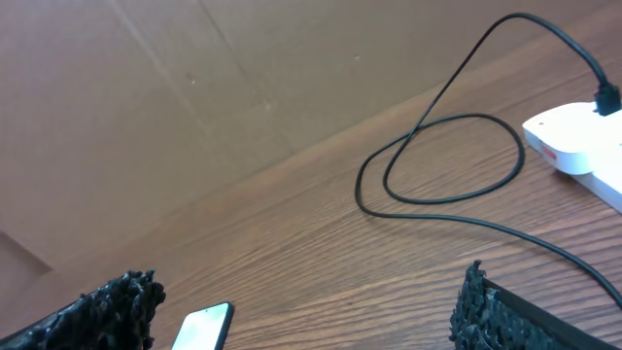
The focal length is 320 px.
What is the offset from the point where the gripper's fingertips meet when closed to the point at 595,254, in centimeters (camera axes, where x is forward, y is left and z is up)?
(12.9, -20.6, -2.3)

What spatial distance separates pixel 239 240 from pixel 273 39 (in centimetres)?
34.8

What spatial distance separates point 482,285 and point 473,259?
21.3 cm

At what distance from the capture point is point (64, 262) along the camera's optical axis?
2.898 feet

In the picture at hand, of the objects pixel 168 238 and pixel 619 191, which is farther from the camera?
pixel 168 238

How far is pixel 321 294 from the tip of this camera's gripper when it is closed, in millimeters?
247

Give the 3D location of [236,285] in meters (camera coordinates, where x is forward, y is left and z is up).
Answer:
(0.407, 0.092, -0.144)

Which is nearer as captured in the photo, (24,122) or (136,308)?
(136,308)

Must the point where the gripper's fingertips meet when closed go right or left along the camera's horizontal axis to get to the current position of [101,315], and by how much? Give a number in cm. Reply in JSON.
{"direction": "left", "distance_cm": 4.7}

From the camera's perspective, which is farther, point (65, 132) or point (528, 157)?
point (65, 132)

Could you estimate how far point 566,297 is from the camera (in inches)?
8.35

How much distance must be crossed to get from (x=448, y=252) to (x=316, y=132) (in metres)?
0.39

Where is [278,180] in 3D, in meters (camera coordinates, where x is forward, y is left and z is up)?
(0.597, 0.056, -0.013)

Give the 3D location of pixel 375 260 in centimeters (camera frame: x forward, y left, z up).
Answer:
(32.4, -6.9, -8.9)

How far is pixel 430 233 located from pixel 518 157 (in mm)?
130

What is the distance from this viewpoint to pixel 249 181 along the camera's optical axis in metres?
0.67

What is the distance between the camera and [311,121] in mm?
621

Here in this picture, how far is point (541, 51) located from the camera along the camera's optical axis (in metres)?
0.48

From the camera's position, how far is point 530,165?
0.32 metres

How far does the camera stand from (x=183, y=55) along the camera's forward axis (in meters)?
0.58

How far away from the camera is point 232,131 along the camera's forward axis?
0.64m

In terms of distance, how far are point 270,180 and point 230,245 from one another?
0.536ft

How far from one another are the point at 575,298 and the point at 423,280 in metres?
0.10

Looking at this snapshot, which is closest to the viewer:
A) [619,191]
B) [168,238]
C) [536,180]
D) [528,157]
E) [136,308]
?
[136,308]

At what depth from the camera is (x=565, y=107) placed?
0.32 m

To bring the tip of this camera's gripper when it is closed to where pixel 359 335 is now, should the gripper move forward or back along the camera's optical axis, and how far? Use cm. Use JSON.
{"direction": "forward", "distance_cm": 17.2}

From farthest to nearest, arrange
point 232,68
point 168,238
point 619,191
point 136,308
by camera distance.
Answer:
point 168,238 > point 232,68 > point 619,191 > point 136,308
